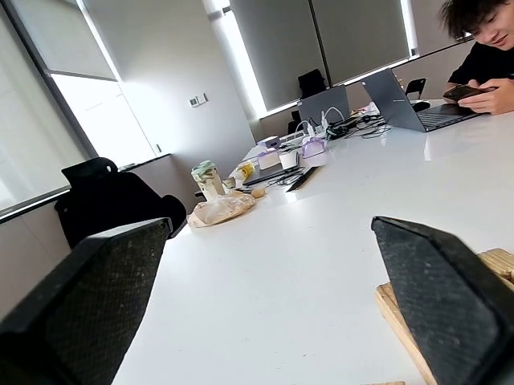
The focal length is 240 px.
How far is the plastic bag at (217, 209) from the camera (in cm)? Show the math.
Actual span: about 20.7 cm
Edge pixels: (188, 220), (253, 197)
Span in pixels = sqrt((253 - 188)^2 + (220 - 197)^2) = 69 px
Depth = focal length * actual span / span in pixels = 240 * 20.7 / 69 = 72.0 cm
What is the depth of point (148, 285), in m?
0.082
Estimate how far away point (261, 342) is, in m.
0.276
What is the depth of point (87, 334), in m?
0.056
